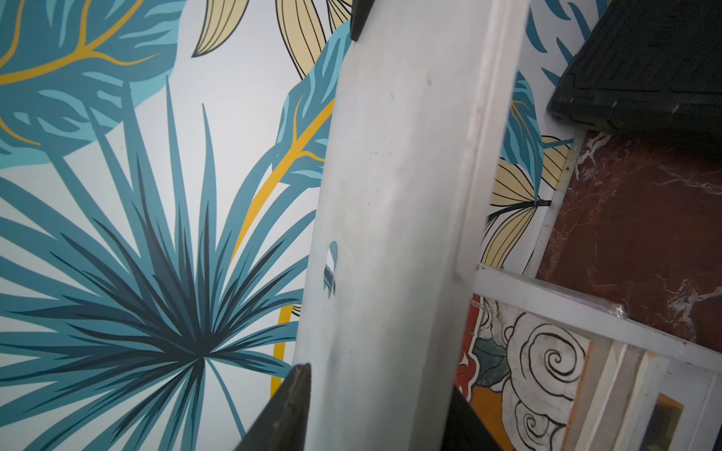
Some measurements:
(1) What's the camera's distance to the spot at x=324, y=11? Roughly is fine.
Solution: 35 cm
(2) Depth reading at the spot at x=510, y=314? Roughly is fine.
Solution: 23 cm
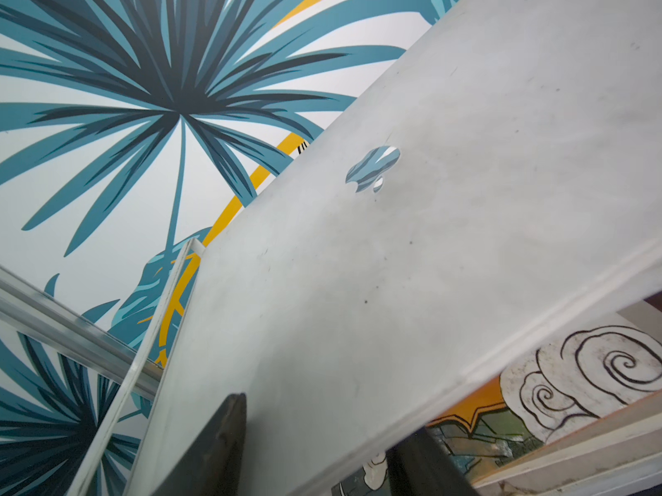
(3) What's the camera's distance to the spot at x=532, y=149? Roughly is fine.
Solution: 10 cm
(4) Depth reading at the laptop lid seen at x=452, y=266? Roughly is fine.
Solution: 9 cm
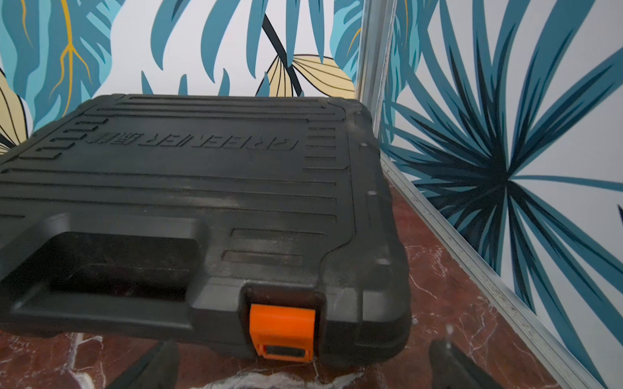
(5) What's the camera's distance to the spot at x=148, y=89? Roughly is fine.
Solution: 38 cm
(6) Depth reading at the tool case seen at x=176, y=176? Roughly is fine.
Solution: 21 cm
